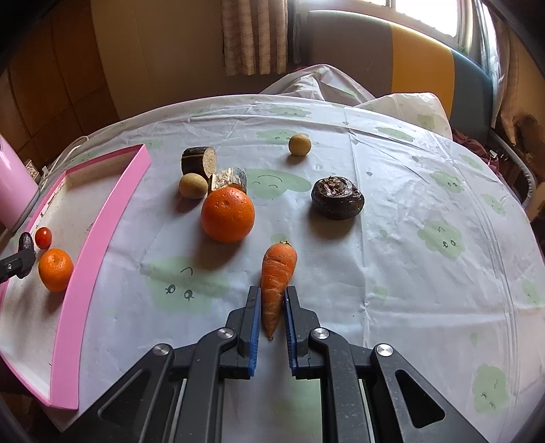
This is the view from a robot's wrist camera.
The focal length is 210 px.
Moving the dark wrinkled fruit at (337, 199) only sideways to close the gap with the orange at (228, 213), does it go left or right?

left

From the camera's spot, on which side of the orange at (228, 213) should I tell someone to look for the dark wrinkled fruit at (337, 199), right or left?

right

